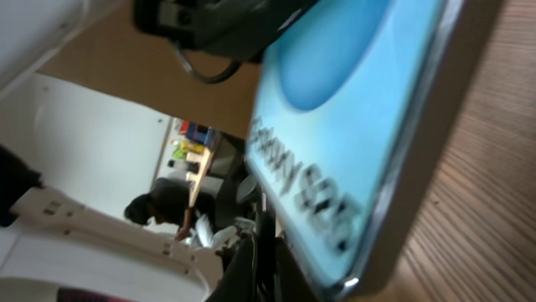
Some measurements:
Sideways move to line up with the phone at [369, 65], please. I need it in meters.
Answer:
0.015 meters to the right, more or less.
